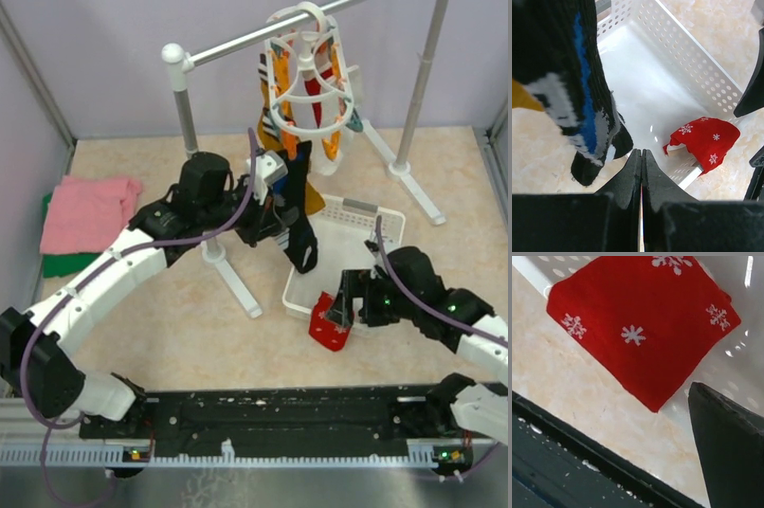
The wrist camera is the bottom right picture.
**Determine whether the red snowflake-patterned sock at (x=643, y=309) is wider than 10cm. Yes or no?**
No

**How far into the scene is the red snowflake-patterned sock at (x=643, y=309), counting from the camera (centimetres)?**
17.3cm

